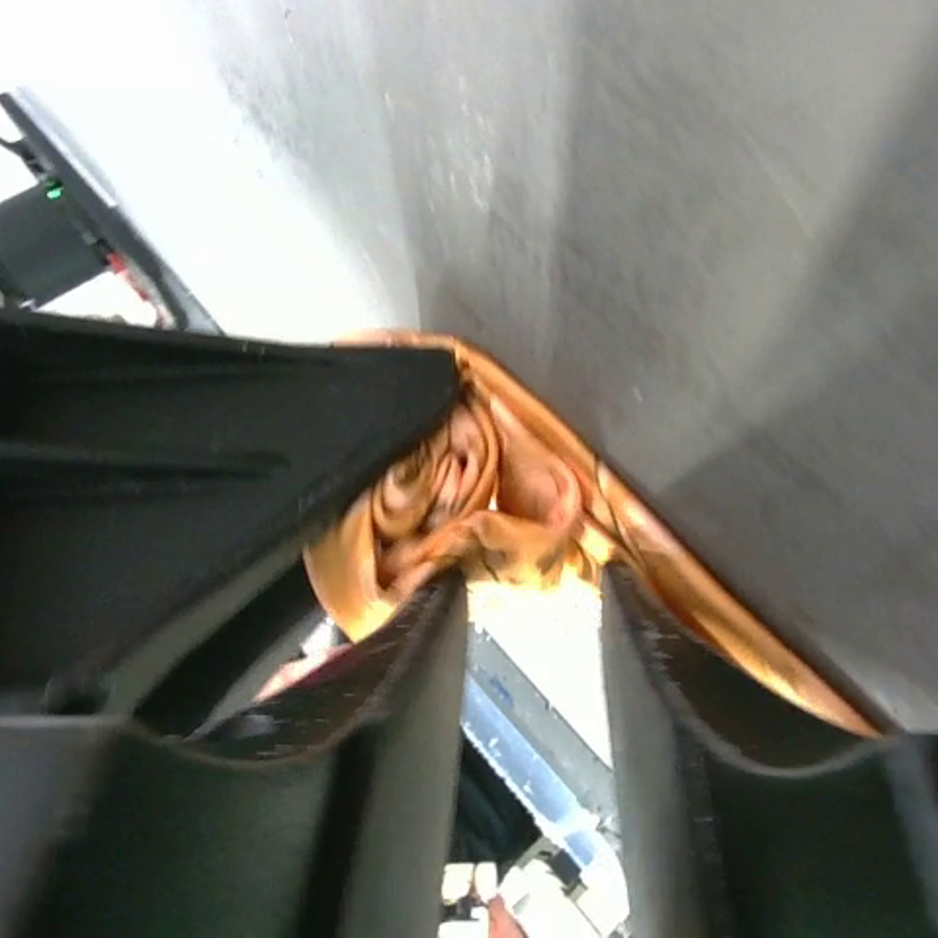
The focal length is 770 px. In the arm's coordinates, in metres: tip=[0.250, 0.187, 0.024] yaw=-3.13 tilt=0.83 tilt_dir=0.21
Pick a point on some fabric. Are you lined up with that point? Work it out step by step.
Fabric: pixel (503, 497)
Where the gripper would land, going straight down: (533, 579)
Offset right in the image ≈ -0.011 m
Offset up in the image ≈ 0.015 m
Image right, in the arm's axes = (cos(yaw), sin(yaw)) = (cos(-3.13), sin(-3.13)) = (-1.000, -0.012)
Image up, in the arm's axes = (-sin(yaw), cos(yaw)) = (0.012, -1.000)
Move = offset right × image right + offset up × image up = -0.011 × (-1.000, -0.012) + 0.015 × (0.012, -1.000) = (0.011, -0.015) m
Target = tip + move = (0.250, 0.187) + (0.011, -0.015) = (0.261, 0.172) m
Length of the move = √(0.011² + (-0.015)²) = 0.019 m
Lined up (within 0.02 m)? 0.019 < 0.02, so yes
